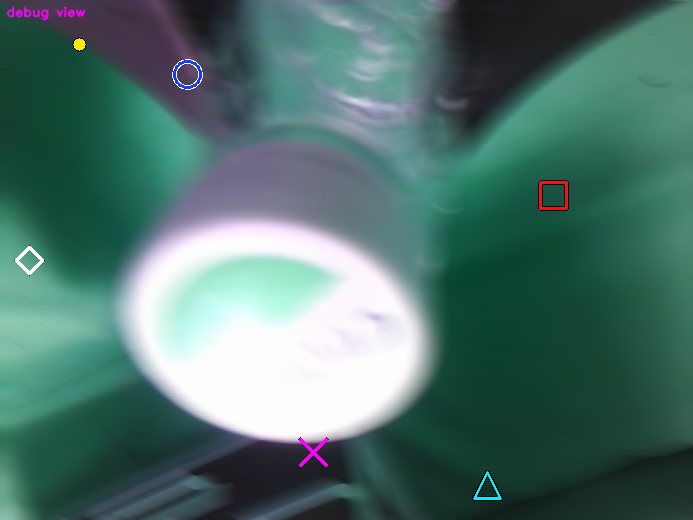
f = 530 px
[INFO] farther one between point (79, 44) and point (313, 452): Point (313, 452).
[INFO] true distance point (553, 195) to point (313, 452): 28.4cm.
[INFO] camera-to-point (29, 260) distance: 39.6cm.
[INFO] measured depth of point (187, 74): 7.8cm.
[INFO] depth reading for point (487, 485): 56.2cm.
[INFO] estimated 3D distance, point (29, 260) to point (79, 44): 16.2cm.
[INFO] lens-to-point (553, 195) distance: 40.3cm.
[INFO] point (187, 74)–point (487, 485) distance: 57.0cm.
